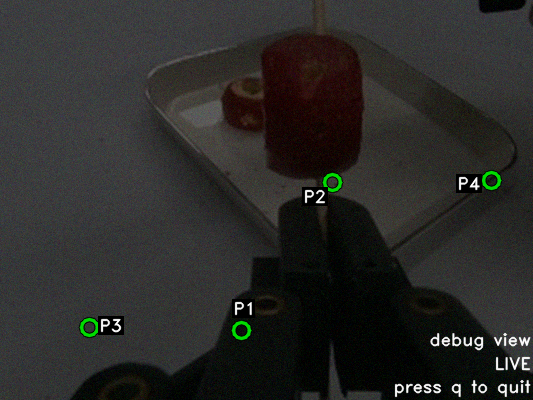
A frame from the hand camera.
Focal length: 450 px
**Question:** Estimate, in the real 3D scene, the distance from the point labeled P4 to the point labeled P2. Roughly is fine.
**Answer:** 3 inches

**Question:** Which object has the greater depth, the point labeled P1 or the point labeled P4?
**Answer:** the point labeled P4

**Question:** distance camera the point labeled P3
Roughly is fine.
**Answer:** 6 inches

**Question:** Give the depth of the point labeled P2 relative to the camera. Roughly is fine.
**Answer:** 8 inches

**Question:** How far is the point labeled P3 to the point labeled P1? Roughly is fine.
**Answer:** 4 inches

